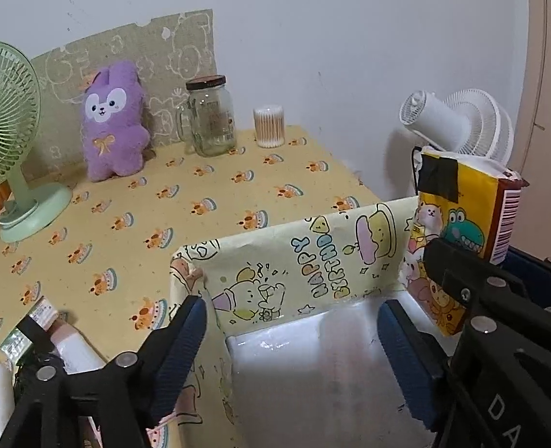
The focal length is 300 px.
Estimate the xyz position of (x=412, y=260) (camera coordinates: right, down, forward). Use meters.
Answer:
(0.069, 0.019, 0.140)

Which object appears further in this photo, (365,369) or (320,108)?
(320,108)

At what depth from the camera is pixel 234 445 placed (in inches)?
4.69

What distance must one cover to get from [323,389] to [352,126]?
2.205 feet

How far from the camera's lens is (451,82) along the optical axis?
712 millimetres

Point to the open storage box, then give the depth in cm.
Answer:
(311,277), 19.9 cm

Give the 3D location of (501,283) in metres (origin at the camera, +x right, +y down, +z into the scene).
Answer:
(0.071, 0.019, 0.073)

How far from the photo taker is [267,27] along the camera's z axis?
1.751 ft

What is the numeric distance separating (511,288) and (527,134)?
1.165m

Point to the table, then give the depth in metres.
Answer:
[189, 194], 0.431 metres

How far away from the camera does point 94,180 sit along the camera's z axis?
50.2cm

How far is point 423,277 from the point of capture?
0.133m

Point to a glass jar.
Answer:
[211,116]

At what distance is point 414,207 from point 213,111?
40.9 cm

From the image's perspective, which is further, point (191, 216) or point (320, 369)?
point (191, 216)

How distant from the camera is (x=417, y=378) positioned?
2.69 inches

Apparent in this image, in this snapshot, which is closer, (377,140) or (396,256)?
(396,256)

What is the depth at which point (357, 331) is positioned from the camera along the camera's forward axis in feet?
0.700

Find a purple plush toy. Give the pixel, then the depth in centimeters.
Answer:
[111,121], 46.0 centimeters

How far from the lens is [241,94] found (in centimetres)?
60.6

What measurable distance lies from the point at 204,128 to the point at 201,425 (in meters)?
0.495
